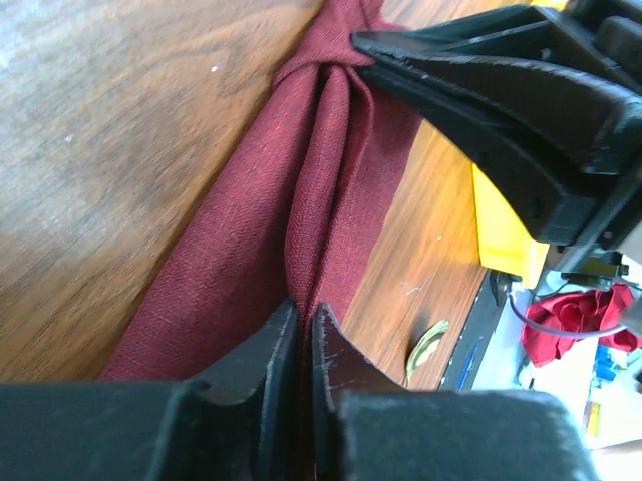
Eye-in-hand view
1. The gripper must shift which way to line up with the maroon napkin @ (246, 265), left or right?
That's left.
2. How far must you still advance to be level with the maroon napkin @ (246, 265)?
Roughly 1.7 cm ahead of the tips.
